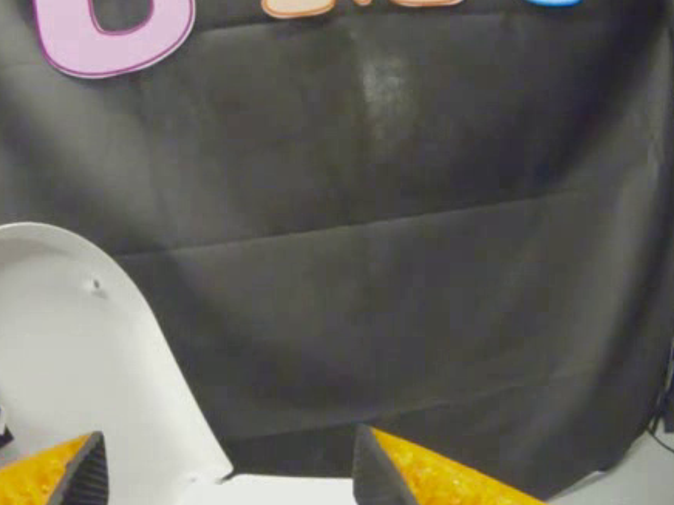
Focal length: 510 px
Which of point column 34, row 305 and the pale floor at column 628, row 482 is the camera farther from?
The pale floor at column 628, row 482.
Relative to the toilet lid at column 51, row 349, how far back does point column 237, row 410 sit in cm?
I'd say 33.5 cm.
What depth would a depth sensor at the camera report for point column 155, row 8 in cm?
Approximately 64.9 cm.
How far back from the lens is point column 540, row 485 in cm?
Roughly 86.7 cm.
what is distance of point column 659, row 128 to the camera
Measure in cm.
Roughly 87.0 cm.
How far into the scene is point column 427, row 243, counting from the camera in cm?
Looks like 80.5 cm.
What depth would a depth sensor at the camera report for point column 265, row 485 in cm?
Its depth is about 53.5 cm.
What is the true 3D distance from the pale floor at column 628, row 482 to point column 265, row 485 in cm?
I'd say 87.4 cm.
